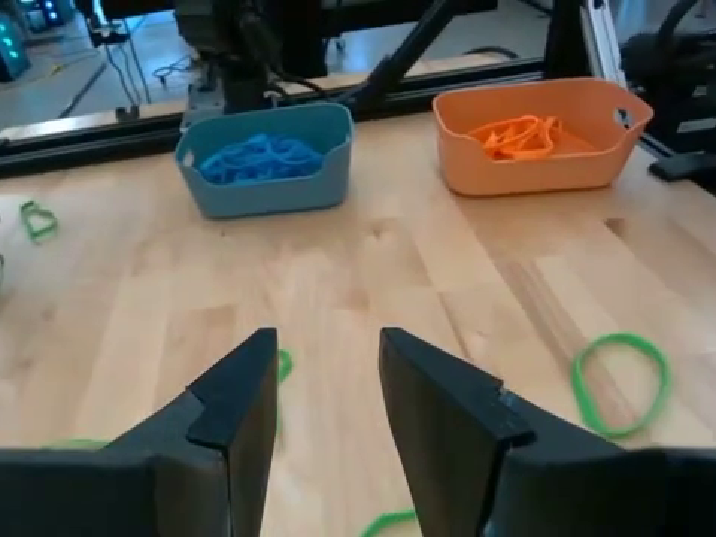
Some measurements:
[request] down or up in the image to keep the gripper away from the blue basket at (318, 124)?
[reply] down
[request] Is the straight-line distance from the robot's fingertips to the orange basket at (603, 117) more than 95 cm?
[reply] no
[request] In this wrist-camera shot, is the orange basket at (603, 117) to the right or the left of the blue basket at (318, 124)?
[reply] right
